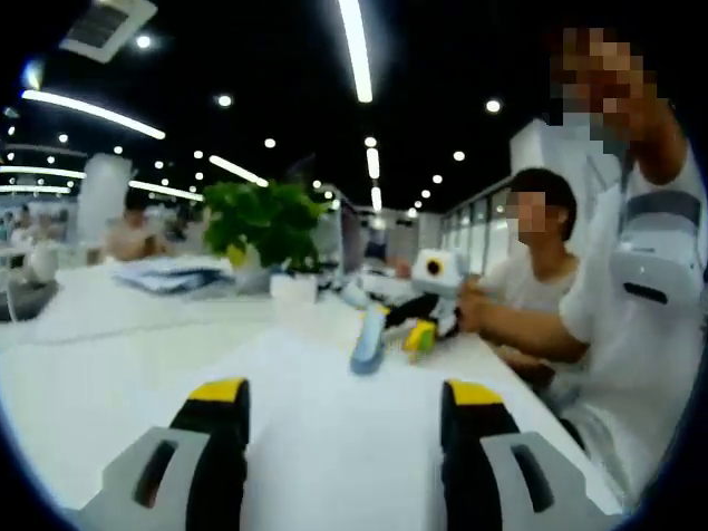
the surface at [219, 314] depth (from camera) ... 337 millimetres
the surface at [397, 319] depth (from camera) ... 323 millimetres
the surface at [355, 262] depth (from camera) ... 791 millimetres
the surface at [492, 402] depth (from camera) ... 77 millimetres
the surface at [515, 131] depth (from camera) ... 2330 millimetres
